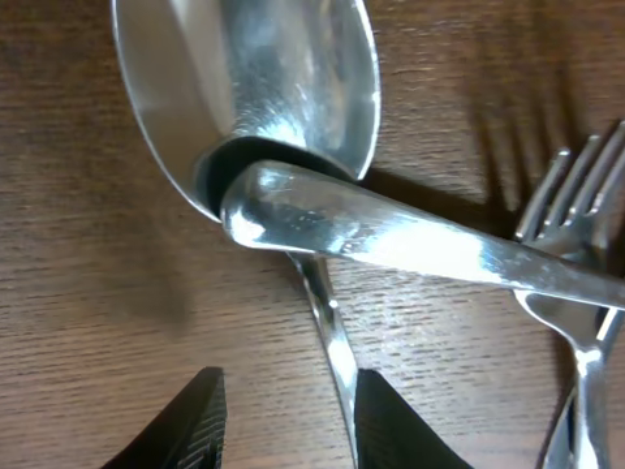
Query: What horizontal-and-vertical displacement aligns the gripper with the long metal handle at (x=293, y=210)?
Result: 0.2cm right, then 4.1cm up.
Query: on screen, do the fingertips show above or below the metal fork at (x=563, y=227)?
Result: Below.
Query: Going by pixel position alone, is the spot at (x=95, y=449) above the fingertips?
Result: No.
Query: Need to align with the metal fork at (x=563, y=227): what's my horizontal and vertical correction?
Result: 6.9cm right, then 2.9cm up.
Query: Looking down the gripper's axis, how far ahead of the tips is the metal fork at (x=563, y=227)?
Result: About 2.4cm.
